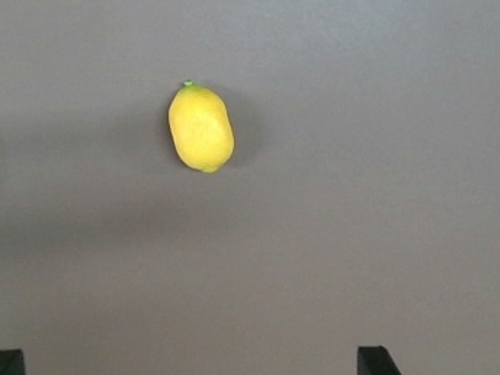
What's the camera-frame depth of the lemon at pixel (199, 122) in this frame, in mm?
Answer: 548 mm
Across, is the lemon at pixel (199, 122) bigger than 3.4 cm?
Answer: Yes
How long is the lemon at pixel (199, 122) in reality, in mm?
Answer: 96 mm
